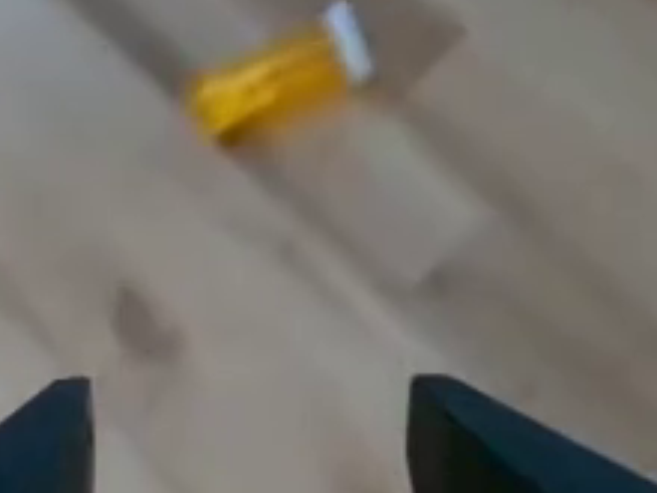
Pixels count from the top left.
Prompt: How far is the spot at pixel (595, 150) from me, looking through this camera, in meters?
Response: Close to 0.33 meters.

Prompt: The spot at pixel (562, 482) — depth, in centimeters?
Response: Depth: 8 centimeters.

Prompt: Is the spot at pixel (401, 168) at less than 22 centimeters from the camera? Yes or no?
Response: no

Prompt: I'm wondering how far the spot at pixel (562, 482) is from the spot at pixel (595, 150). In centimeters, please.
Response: Close to 26 centimeters.

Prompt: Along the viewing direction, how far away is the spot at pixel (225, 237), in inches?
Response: The spot at pixel (225, 237) sits about 13 inches away.

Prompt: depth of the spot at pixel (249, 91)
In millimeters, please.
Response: Approximately 346 millimeters.

